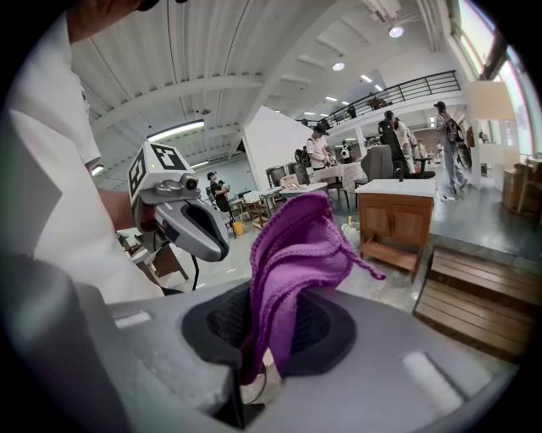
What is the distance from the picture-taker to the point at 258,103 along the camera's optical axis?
2254 millimetres

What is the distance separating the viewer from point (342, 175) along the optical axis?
1.755m

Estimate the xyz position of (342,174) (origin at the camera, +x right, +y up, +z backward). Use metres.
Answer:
(1.078, 0.619, -1.753)

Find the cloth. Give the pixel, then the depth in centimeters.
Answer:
(291, 262), 9.6 centimeters

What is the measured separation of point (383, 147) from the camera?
3.588 feet

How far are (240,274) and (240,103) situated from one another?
3.555 m

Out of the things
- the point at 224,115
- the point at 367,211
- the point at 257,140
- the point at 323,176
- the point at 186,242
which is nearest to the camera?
the point at 186,242

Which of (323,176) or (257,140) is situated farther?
(257,140)

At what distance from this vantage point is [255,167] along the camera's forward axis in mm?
3540

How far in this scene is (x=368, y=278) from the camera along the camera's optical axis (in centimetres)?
101.3

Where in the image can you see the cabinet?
(396, 222)

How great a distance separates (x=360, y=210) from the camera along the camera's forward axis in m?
1.048

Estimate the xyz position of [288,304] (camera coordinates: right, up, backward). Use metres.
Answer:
(0.012, -0.066, -0.082)

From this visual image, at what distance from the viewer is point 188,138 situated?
3083mm

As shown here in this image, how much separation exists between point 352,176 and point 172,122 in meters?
3.830

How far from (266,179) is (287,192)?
1.918m

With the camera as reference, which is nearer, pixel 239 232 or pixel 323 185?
pixel 323 185

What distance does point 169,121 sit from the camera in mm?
1974

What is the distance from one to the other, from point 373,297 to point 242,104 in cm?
408.7
